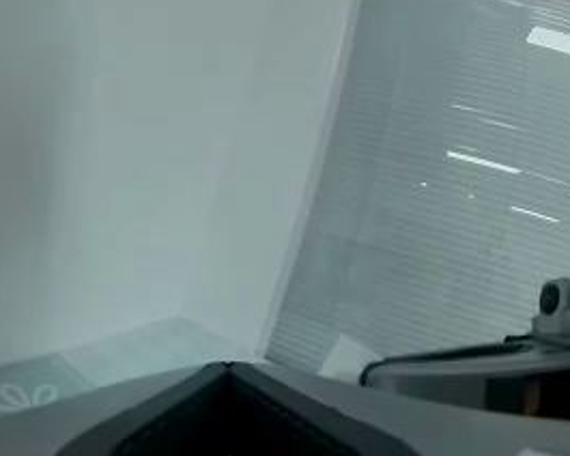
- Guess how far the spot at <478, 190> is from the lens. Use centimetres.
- About 83.9 cm.
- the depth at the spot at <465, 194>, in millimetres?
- About 847 mm.
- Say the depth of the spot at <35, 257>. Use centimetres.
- About 45.8 cm.
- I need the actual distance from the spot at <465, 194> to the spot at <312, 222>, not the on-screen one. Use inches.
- About 16.9 in.
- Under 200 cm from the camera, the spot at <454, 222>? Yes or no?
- Yes.
